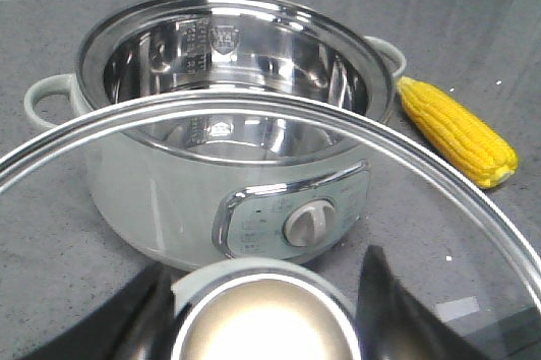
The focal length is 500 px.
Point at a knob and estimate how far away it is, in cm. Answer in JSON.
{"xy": [308, 225], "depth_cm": 33.5}
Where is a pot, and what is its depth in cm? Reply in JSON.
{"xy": [181, 188], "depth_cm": 31.9}
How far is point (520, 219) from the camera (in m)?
0.49
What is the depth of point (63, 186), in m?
0.45
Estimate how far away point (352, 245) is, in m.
0.44
